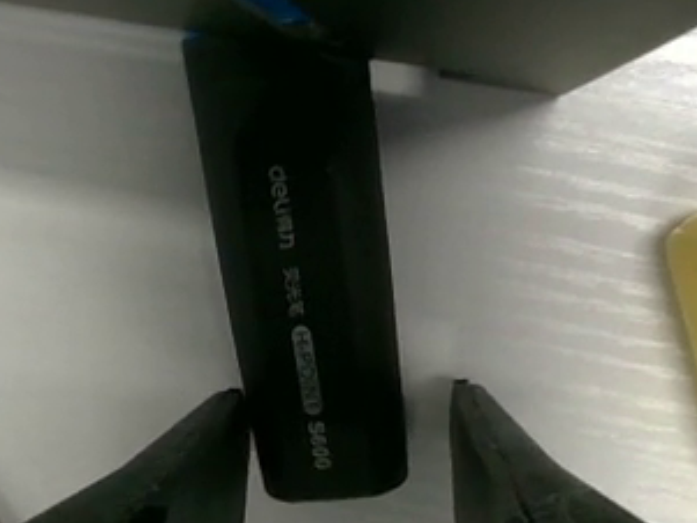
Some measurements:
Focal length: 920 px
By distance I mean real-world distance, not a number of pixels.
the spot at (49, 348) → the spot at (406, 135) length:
70 mm
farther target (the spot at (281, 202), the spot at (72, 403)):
the spot at (72, 403)
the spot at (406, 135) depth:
145 mm
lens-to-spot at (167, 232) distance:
152 mm
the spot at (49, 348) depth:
157 mm
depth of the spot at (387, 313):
141 mm
